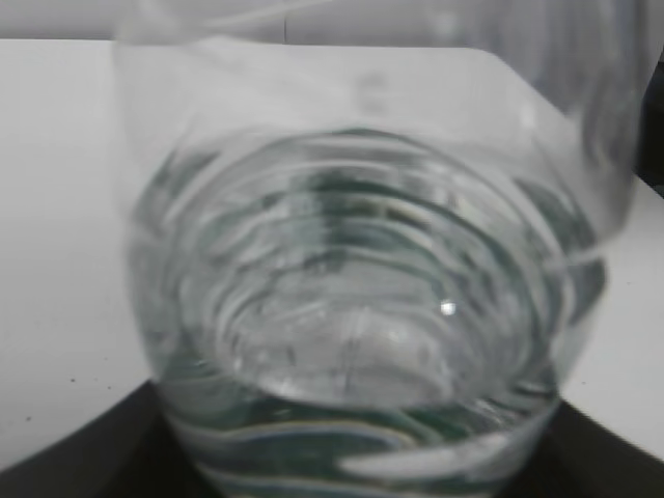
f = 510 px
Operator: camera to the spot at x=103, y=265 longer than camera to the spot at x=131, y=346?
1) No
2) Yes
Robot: 2)
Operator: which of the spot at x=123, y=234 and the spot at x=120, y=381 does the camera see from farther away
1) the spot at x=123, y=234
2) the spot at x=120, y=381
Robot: 1)
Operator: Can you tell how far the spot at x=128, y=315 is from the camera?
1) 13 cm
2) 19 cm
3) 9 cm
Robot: 2)
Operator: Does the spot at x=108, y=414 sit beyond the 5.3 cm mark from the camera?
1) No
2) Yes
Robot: 2)
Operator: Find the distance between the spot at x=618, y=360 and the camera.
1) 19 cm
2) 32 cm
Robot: 1)
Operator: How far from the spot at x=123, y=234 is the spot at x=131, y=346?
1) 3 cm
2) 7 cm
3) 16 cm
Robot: 2)
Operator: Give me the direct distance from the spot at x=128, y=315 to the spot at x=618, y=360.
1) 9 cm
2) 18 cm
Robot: 2)
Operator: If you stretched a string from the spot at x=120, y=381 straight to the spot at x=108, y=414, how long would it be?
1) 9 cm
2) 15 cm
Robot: 1)
